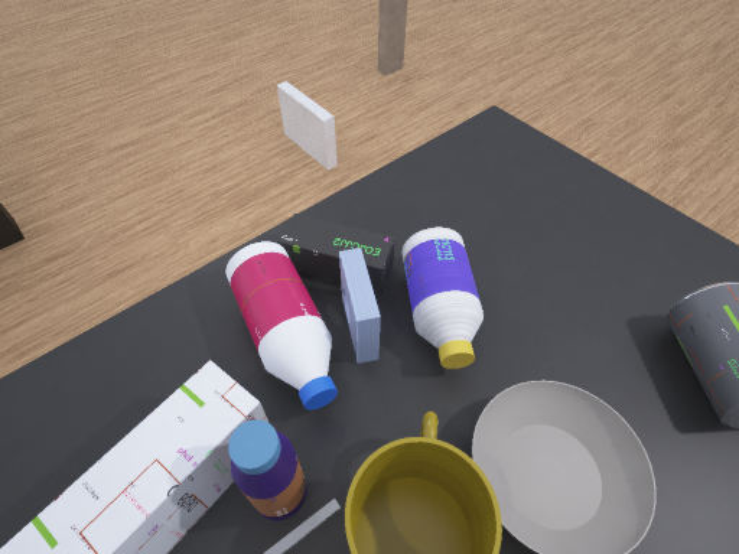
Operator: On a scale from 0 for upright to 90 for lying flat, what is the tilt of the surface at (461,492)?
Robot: 2°
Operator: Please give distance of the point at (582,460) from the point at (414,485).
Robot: 14.2 cm
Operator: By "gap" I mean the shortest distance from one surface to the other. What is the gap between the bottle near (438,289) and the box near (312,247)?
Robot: 1.0 cm
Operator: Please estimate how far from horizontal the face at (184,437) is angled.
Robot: 0°
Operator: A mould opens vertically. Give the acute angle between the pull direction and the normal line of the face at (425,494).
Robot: 0°
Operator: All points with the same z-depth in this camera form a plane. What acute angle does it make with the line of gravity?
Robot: 52°
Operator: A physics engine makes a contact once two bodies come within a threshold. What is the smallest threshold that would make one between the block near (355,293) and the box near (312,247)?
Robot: 0.7 cm
